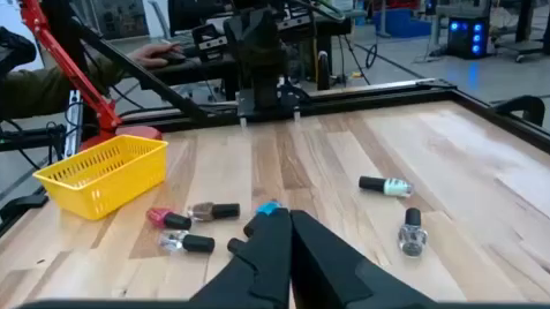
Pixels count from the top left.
Query: Suppose someone pokes the yellow bin near (85, 189) so it slides left in the picture; does it go toward the centre or away from the centre of the frame? Return JSON.
Result: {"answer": "away from the centre"}
Query: Suppose the camera were aimed squarely at the black cap near (224, 210). Which way, left or right, should it pan to center the bottle near (413, 235)? Return JSON.
Result: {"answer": "right"}
Query: Suppose the robot spins its wrist half a turn around the camera's viewing axis. Would the black cap near (224, 210) then appear right or left of the bottle near (413, 235)? Return JSON.
Result: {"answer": "right"}
